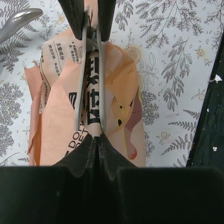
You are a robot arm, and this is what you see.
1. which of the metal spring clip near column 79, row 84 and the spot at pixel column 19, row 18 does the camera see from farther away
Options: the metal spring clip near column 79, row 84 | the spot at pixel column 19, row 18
the spot at pixel column 19, row 18
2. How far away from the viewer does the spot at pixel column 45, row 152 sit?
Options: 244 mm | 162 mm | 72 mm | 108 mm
162 mm
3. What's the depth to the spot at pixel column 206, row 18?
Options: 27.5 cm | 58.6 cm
27.5 cm
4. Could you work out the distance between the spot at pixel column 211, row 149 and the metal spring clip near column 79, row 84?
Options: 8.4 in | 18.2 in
8.4 in
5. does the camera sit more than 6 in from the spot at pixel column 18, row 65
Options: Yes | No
Yes
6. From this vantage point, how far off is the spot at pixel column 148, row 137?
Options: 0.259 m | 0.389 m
0.259 m
